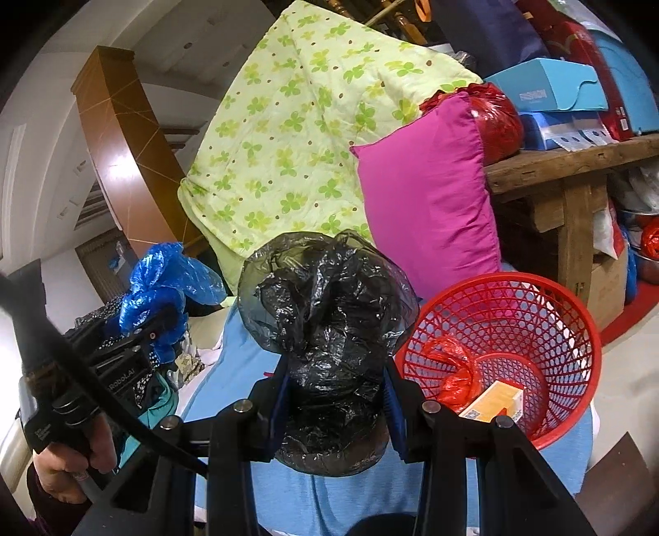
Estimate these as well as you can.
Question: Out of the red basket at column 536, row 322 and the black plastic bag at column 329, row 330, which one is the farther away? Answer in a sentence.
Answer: From the camera's viewpoint, the farther of the red basket at column 536, row 322 and the black plastic bag at column 329, row 330 is the red basket.

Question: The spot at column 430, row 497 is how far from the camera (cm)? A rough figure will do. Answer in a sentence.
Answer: From where the picture was taken, the spot at column 430, row 497 is about 4 centimeters away.

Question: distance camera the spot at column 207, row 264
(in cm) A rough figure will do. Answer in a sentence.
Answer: Looking through the camera, the spot at column 207, row 264 is about 128 centimeters away.

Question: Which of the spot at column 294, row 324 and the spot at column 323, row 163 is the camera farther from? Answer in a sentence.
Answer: Of the spot at column 294, row 324 and the spot at column 323, row 163, the more remote from the camera is the spot at column 323, row 163.

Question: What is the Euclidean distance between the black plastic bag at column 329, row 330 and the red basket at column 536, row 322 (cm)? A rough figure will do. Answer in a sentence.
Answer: Going straight from the black plastic bag at column 329, row 330 to the red basket at column 536, row 322 covers 33 centimeters.

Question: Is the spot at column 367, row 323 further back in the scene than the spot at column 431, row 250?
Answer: nope

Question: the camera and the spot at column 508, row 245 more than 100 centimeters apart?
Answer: nope

